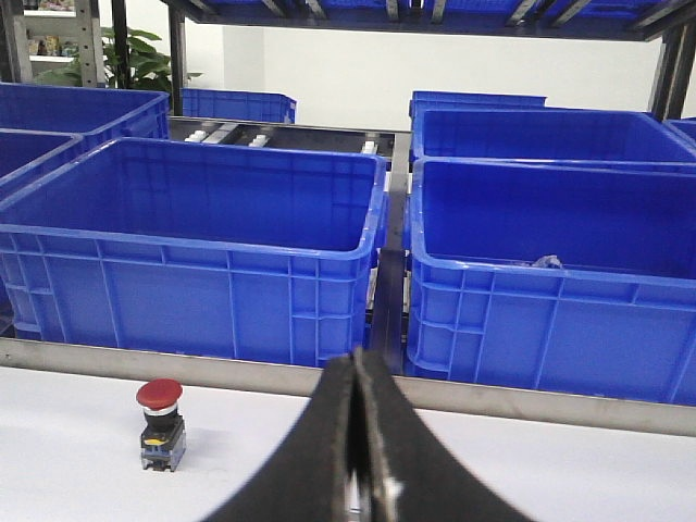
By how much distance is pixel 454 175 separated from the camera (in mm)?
789

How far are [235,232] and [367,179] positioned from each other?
23.4 centimetres

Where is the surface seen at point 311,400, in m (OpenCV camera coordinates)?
(-0.006, 0.026, 0.092)

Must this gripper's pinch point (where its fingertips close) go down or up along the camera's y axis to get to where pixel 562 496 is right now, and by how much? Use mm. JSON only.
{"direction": "down", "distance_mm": 188}

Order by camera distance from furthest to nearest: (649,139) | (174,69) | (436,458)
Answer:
(174,69) > (649,139) > (436,458)

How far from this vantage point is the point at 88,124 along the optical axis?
1.154 m

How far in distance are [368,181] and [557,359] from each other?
0.383m

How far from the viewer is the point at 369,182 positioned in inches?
32.01

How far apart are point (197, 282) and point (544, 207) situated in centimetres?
51.5

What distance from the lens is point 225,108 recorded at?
221.5 centimetres

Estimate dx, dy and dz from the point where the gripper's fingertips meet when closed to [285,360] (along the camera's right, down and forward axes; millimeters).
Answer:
(-70, 94, 490)

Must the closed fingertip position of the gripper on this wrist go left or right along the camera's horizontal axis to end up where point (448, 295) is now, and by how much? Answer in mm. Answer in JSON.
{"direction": "right", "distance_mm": 101}

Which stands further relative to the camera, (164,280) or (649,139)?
(649,139)

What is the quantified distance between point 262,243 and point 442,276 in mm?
420

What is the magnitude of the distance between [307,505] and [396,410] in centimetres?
2.7

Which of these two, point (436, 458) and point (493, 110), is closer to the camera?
point (436, 458)

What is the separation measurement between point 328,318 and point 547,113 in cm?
70.7

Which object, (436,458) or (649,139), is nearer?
(436,458)

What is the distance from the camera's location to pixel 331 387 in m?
0.096

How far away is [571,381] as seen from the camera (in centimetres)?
56.8

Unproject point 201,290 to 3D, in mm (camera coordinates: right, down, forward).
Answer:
(-153, 45, 573)

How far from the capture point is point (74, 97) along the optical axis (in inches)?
44.75

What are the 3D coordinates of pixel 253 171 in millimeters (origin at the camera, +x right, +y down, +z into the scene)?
(-140, -120, 827)

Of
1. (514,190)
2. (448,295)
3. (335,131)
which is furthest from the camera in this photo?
(335,131)

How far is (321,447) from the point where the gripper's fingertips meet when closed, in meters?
0.039

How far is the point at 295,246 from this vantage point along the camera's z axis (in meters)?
0.870

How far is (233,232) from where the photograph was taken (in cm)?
87.4
